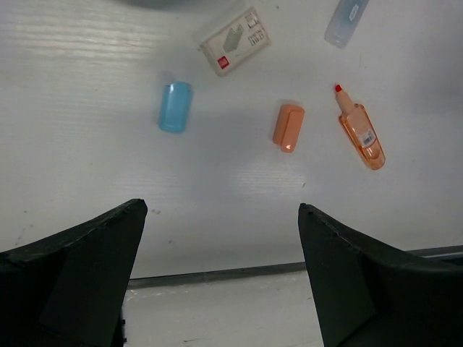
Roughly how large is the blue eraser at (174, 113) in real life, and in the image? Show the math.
True span ≈ 4.4 cm
Opposite edges: (171, 133), (179, 82)
Apparent span = √((179 - 171)² + (133 - 82)²) = 52 px
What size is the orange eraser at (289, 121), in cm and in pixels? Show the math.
True span ≈ 4.6 cm
Opposite edges: (282, 149), (294, 104)
Apparent span = √((294 - 282)² + (149 - 104)²) = 47 px
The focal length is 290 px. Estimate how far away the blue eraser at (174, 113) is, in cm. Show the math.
Distance = focal length · true span / apparent span = 290 · 4.4 / 52 = 24.5 cm
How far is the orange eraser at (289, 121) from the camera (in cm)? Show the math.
Distance = focal length · true span / apparent span = 290 · 4.6 / 47 = 28.4 cm
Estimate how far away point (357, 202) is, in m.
0.349
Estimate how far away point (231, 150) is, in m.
0.286
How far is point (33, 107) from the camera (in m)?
0.232
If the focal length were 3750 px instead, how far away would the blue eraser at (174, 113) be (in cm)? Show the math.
Distance = focal length · true span / apparent span = 3750 · 4.4 / 52 = 317.3 cm
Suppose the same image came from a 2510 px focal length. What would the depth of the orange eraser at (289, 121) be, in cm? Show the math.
Distance = focal length · true span / apparent span = 2510 · 4.6 / 47 = 245.7 cm
